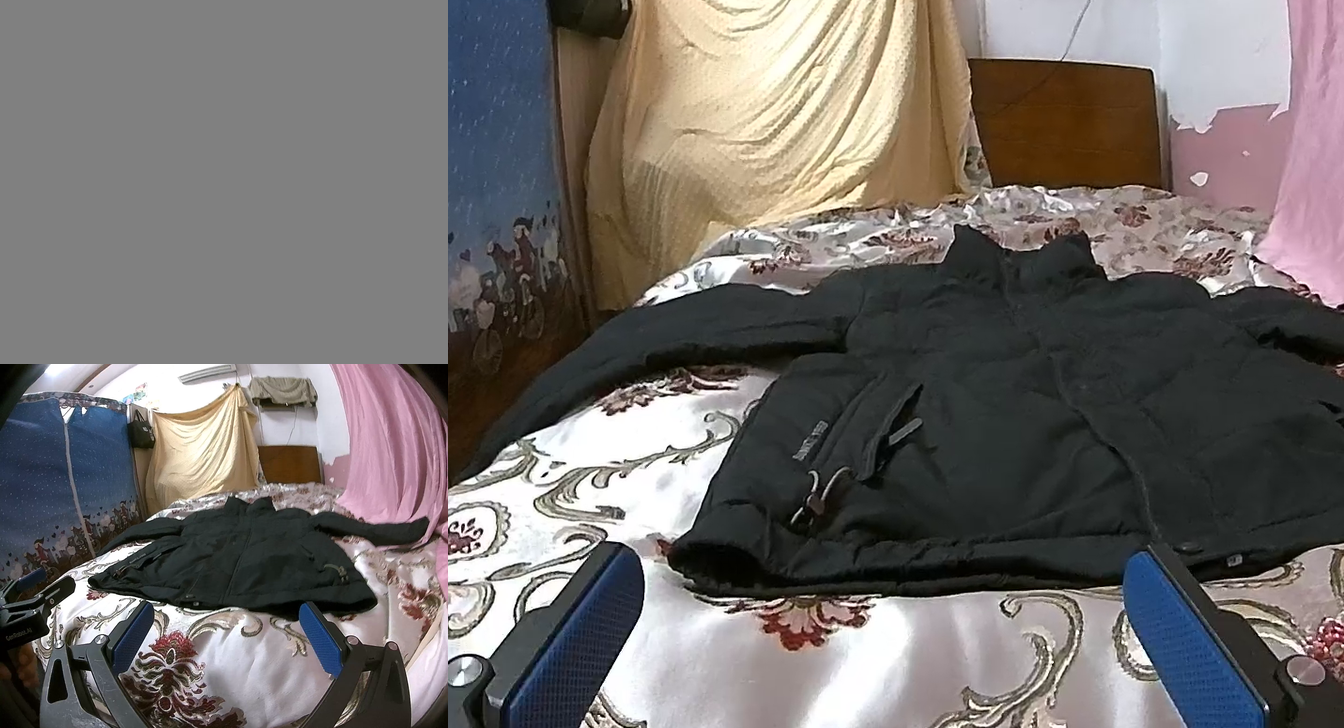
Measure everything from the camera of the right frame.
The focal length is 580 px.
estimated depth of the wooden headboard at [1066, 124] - 188.3 centimeters
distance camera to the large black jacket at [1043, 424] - 39.3 centimeters
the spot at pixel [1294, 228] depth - 94.6 centimeters
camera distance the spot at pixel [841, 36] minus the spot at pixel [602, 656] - 150.0 centimeters
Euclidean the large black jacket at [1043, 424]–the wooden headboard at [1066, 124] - 181.3 centimeters
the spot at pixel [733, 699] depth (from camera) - 15.4 centimeters
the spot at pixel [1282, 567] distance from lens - 20.6 centimeters
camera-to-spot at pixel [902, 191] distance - 167.9 centimeters
